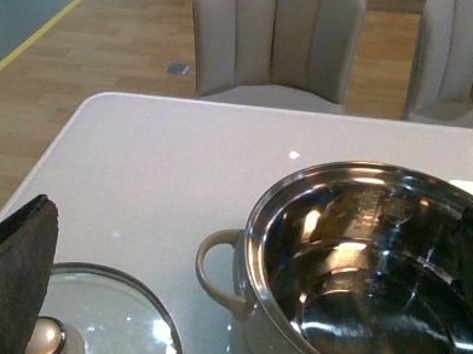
Operator: Left/right offset of the pot at x=346, y=306 with respect to the end effector?
Robot: right 11.9 cm
Operator: how far till the fingertips are even with the pot at x=346, y=306
Robot: roughly 22.0 cm
Operator: What's the tool-frame vertical offset between the gripper's line and the pot at x=346, y=306?
Robot: down 30.9 cm
